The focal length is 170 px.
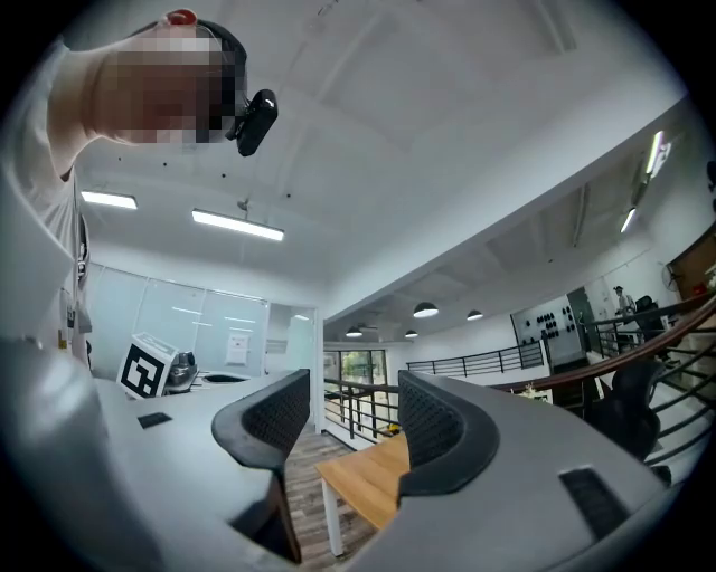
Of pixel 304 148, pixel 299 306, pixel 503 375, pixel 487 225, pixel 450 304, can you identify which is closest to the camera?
pixel 487 225

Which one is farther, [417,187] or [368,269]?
[368,269]

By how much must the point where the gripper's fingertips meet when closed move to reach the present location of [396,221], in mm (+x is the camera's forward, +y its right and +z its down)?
(2066, 555, -907)

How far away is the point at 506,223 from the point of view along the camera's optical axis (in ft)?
3.619

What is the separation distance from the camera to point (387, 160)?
82.99 inches

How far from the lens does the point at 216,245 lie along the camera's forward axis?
2623mm

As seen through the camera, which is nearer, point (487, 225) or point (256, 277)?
point (487, 225)

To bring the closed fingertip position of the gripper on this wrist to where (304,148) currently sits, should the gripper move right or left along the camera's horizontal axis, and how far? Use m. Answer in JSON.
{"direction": "left", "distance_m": 0.696}

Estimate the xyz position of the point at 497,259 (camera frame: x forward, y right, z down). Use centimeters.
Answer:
(424.6, 430.8, -76.3)

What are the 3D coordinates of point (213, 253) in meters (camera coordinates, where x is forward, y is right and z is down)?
(2.557, -2.654, -0.589)

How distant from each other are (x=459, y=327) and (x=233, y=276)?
8.178m

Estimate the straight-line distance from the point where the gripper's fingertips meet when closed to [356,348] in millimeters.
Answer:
7486

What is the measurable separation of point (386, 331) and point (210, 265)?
19.219 ft

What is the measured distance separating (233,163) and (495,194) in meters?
3.248

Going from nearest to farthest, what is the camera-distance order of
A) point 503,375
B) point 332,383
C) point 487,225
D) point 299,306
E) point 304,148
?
point 487,225 → point 304,148 → point 332,383 → point 299,306 → point 503,375

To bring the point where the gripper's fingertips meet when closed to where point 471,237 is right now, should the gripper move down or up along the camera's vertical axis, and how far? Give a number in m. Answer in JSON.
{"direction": "up", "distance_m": 0.469}

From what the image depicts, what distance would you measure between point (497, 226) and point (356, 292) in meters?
2.035

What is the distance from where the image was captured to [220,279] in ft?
8.190

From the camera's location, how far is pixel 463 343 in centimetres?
638.9

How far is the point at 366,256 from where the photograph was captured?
8.640 ft

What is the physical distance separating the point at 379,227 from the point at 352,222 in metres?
0.917

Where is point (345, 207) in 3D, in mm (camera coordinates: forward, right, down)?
(2869, -198, -1395)

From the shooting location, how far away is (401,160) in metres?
2.102

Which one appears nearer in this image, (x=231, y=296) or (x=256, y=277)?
(x=231, y=296)

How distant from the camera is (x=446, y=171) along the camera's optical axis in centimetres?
156.4

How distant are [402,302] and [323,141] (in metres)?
6.143

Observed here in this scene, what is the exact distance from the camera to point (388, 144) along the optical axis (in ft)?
6.252
